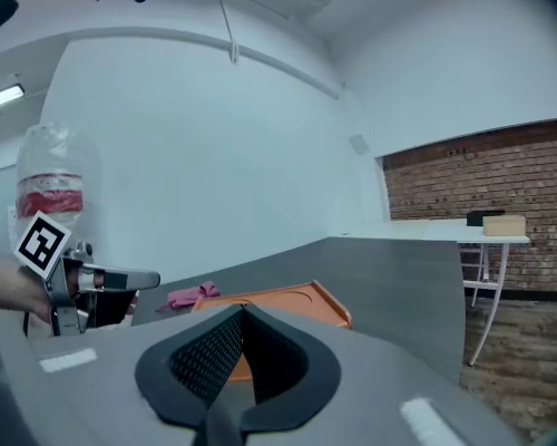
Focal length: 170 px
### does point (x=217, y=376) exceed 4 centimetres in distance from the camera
yes

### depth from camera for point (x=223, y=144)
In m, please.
0.73 metres.

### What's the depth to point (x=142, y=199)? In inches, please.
20 inches.

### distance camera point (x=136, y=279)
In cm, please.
The camera is 15 centimetres from point (x=136, y=279).

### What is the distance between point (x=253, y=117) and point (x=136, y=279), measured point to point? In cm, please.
About 96 centimetres apart.

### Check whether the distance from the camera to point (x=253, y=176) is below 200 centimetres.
yes

